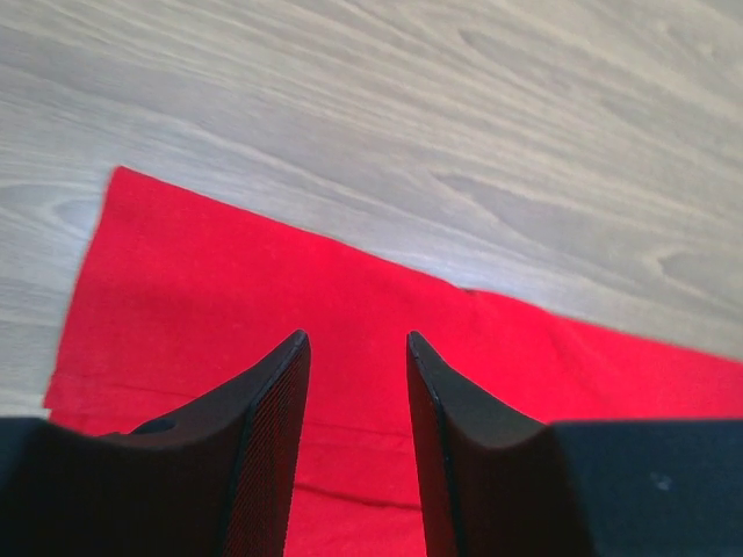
Operator: How far to the left or right of where the gripper is pointing is the red cloth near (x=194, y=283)?
Robot: 87 mm left
Operator: would 37 mm of forward travel leave the gripper short of the red cloth
(Y/N)
Robot: Y
